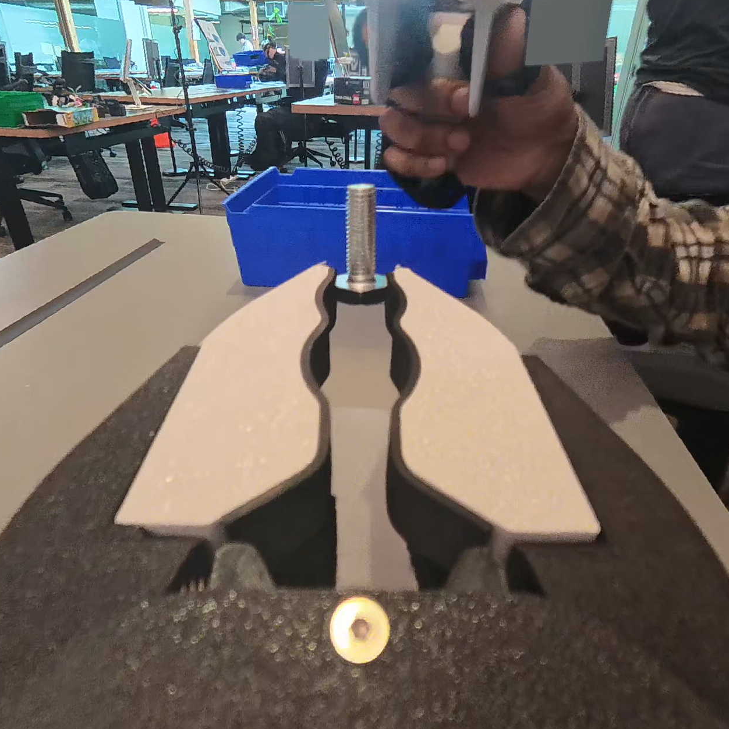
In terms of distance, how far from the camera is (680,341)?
388 millimetres

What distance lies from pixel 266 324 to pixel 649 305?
1.170 ft

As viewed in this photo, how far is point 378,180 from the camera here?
64.1cm

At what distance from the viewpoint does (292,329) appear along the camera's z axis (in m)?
0.10

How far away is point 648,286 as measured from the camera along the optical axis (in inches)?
13.83

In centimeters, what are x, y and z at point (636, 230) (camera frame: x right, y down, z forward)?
(19.4, -9.9, 32.6)

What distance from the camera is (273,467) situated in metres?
0.07

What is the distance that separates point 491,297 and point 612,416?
0.702ft

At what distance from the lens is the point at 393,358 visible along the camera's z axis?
0.351ft

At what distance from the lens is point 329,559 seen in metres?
0.27

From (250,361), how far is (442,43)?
8.34 inches

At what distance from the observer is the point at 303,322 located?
4.00 inches

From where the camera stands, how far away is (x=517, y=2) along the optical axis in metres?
0.17

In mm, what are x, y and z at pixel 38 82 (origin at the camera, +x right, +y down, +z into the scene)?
(-3070, -2673, 4087)

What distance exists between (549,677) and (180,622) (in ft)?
0.12

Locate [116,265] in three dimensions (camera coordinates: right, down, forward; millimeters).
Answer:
(-327, -136, 602)
